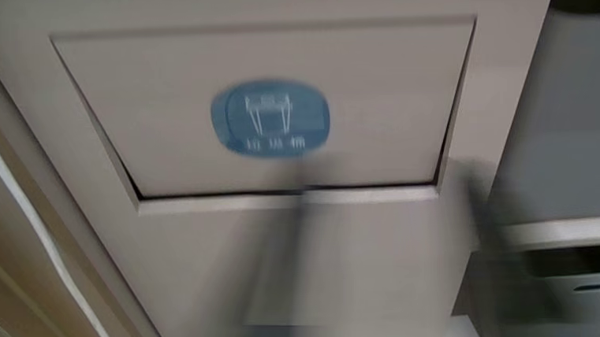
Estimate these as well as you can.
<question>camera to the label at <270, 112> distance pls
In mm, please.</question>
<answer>Around 425 millimeters</answer>
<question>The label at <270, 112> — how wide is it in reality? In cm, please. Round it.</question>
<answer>Around 10 centimeters</answer>
